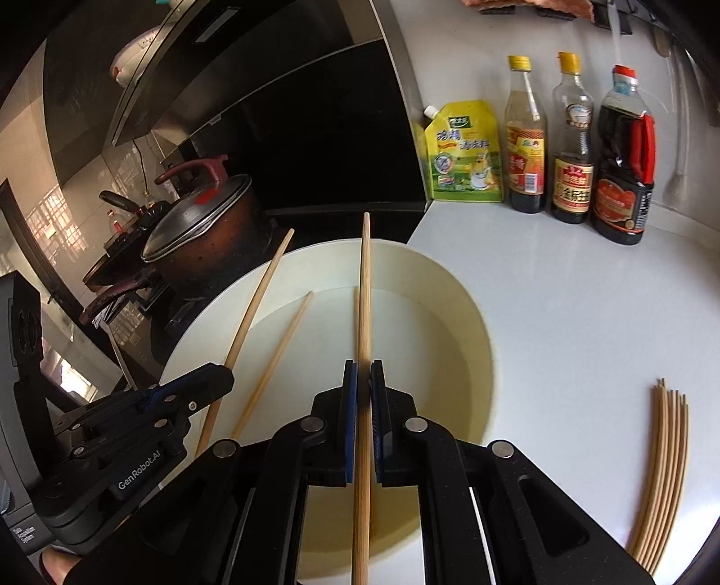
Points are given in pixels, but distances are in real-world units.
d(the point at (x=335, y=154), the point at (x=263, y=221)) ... 19.8 cm
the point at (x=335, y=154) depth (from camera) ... 44.1 cm
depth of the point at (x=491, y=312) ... 26.5 cm
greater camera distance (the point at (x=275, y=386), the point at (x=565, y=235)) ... the point at (x=565, y=235)
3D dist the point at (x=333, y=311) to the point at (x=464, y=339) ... 14.0 cm
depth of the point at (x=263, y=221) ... 35.6 cm
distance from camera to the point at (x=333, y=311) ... 29.1 cm
